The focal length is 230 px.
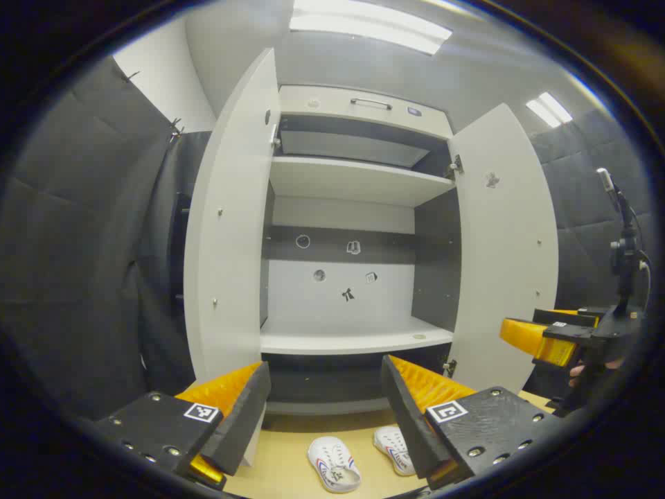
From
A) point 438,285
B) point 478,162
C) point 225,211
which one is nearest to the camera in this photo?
point 225,211

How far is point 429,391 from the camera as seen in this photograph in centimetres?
9.0

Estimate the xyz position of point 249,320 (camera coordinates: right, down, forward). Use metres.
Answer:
(-0.140, 0.137, 0.339)

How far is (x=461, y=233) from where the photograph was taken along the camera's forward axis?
518 millimetres

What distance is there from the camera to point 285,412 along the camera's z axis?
38.1cm

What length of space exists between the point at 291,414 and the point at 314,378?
20.3 cm

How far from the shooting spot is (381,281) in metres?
0.72

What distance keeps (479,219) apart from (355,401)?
61.3cm

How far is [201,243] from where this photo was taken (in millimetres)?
161

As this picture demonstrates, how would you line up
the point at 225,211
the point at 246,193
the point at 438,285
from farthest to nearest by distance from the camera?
1. the point at 438,285
2. the point at 246,193
3. the point at 225,211

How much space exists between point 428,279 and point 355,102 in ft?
2.18

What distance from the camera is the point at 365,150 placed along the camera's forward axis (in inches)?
27.47

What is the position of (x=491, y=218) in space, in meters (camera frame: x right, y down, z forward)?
(0.370, -0.082, 0.413)

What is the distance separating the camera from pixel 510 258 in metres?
0.35

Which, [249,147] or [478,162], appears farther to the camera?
[478,162]

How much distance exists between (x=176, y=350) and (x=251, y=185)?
2.800 ft

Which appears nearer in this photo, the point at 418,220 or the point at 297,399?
the point at 297,399

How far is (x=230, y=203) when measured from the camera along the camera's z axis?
230 millimetres

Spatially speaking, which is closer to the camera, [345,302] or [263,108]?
[263,108]

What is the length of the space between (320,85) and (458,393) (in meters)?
0.83

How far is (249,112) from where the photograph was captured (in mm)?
231

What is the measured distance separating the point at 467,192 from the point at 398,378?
0.56 metres

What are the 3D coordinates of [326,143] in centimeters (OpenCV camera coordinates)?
(-1.7, -40.4, 66.2)
